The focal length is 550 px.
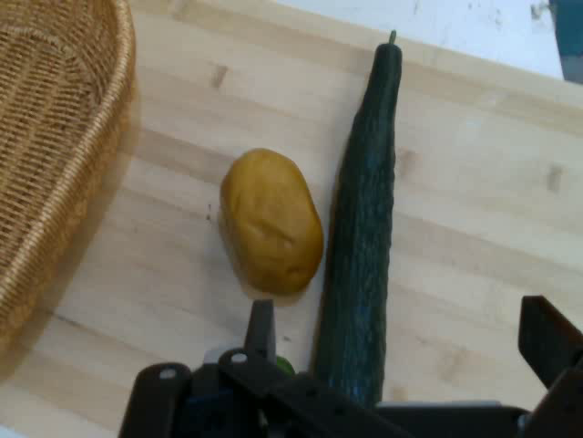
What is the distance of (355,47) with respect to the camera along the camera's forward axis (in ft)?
1.377

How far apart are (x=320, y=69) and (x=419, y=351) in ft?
0.708

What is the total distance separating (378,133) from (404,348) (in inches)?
5.16

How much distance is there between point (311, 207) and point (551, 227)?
6.23 inches

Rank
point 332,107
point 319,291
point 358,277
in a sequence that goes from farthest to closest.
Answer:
point 332,107
point 319,291
point 358,277

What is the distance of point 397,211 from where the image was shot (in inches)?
14.34

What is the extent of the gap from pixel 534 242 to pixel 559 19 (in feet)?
0.653

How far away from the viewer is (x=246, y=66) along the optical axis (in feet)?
1.374

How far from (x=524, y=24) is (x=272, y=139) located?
0.721ft

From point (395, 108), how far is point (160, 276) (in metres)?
0.189

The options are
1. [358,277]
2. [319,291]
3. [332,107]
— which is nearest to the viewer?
[358,277]

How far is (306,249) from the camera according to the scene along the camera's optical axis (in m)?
0.316

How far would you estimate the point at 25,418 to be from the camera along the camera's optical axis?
1.064 ft

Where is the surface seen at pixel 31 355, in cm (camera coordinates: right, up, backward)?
(-15.9, -8.4, -33.9)

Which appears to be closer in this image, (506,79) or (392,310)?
(392,310)

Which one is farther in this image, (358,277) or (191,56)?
(191,56)

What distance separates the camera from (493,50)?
0.423 m

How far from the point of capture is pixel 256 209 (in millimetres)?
314

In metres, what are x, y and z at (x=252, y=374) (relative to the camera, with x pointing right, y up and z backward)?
(-0.009, -0.034, -0.121)

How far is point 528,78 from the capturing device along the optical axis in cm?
40.0

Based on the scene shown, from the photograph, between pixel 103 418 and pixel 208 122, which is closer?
pixel 103 418

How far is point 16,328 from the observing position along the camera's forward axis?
319 mm

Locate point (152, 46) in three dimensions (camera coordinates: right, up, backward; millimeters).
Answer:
(-108, 134, -430)
